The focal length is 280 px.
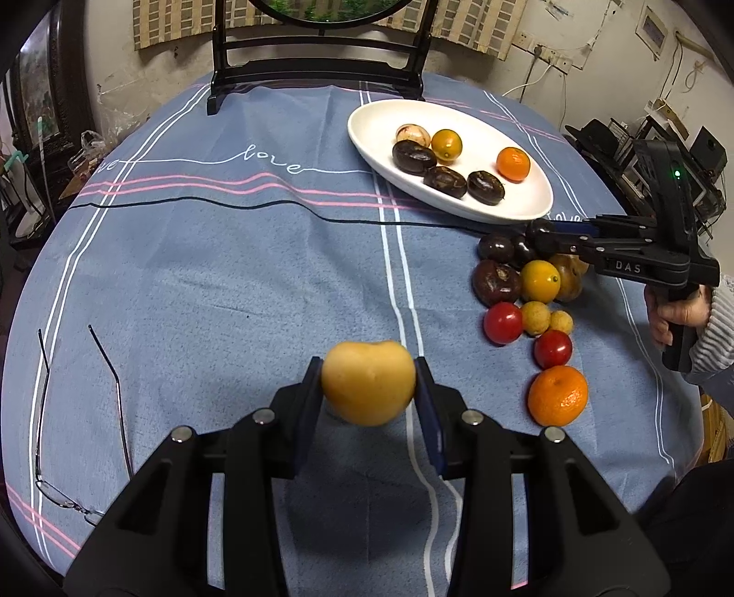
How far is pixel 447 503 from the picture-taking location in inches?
4.54

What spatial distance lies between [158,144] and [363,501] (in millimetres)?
424

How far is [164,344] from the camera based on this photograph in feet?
0.479

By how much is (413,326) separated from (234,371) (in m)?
0.119

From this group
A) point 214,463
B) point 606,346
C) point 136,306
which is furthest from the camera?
point 606,346

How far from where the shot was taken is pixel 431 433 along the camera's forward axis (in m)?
0.079

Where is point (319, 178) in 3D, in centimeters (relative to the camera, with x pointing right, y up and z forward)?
(-4.5, 10.9, 25.7)

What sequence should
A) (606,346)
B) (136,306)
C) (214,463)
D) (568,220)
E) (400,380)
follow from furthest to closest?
(568,220), (606,346), (136,306), (400,380), (214,463)

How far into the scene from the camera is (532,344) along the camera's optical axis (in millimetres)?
195

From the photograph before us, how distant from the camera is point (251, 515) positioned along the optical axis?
40 mm

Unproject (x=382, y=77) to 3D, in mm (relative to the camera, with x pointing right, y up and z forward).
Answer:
(29, 378, 395)

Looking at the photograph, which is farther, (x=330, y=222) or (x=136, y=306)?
(x=330, y=222)

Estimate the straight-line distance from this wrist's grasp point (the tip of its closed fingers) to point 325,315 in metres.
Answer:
0.060

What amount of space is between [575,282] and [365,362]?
0.216m

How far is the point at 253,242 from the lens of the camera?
0.656 feet

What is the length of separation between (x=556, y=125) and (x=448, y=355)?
1489 mm

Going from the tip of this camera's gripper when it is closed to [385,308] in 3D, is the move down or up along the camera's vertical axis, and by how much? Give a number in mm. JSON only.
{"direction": "up", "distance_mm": 23}

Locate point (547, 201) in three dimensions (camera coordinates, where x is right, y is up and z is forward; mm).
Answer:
(207, 103, 262)

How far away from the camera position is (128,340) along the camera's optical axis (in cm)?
14.1

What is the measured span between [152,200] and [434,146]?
0.305m

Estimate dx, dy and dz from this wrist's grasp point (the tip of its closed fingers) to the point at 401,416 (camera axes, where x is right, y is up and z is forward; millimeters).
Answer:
(21, -38, 21)

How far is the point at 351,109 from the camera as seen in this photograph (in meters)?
0.359

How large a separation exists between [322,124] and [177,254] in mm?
239

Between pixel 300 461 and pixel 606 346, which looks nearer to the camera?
pixel 300 461

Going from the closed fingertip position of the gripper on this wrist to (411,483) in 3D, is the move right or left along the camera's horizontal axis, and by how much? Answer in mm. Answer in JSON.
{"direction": "right", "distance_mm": 25}

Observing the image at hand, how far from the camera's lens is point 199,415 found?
0.426ft

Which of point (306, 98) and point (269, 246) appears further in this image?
point (306, 98)
